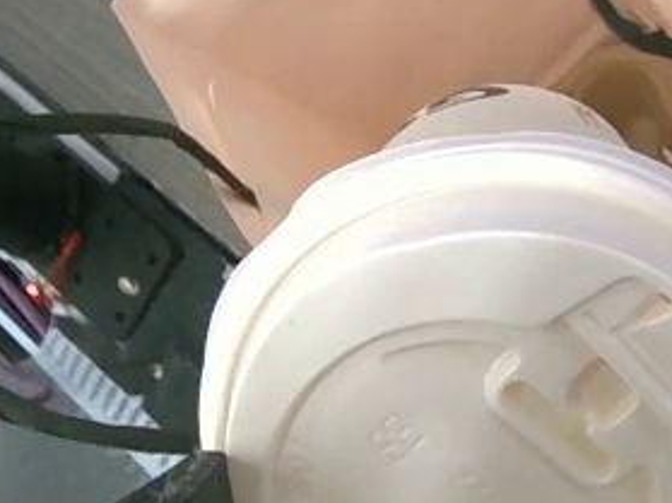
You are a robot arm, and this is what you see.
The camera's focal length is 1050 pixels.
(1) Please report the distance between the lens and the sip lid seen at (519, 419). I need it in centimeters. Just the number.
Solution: 13.2
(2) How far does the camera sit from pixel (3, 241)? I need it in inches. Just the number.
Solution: 24.8
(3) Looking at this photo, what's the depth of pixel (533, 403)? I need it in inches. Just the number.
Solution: 5.2
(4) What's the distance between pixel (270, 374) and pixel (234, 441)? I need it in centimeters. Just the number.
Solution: 1.2
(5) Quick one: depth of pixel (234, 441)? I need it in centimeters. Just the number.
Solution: 14.3
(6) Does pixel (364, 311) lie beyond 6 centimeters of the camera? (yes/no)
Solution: yes
